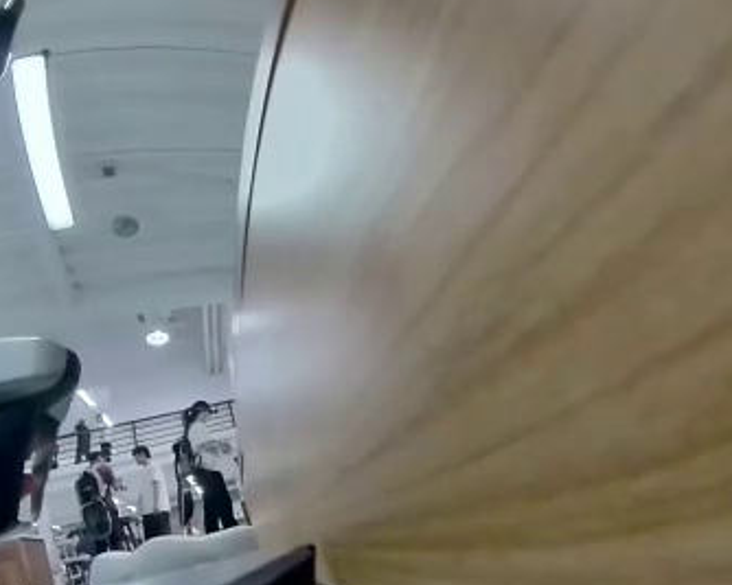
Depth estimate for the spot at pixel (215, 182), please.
about 2723mm
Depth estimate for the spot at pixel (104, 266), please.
about 2760mm
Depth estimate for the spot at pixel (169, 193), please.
about 2600mm
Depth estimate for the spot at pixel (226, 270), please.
about 3500mm
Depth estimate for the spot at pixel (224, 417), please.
about 7330mm
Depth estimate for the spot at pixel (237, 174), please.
about 2751mm
